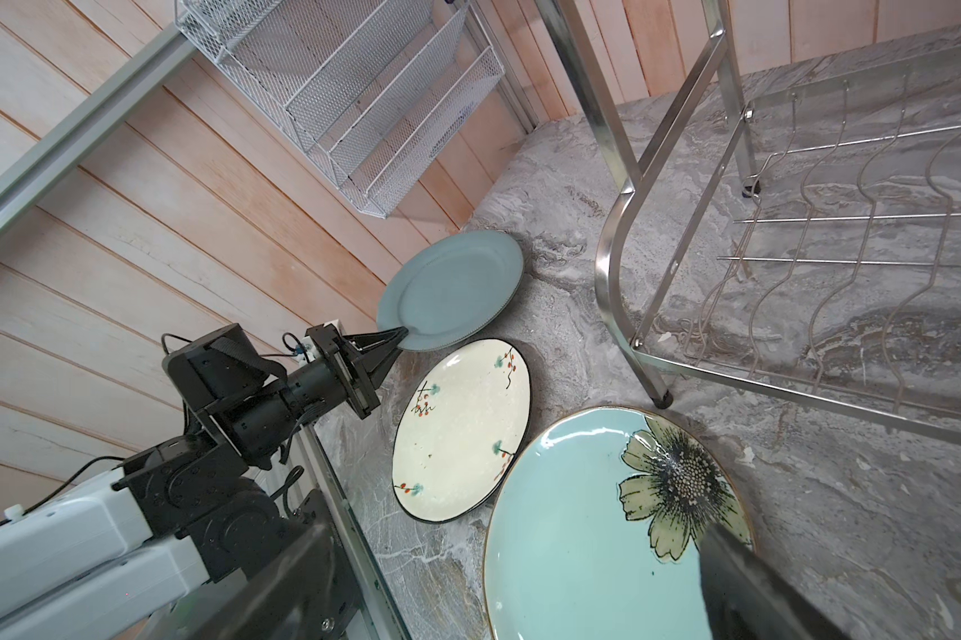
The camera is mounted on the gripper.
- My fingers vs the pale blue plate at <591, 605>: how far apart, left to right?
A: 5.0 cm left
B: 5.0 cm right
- B
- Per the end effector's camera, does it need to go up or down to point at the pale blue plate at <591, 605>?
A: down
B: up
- A
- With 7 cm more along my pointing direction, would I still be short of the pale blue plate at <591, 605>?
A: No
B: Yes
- B
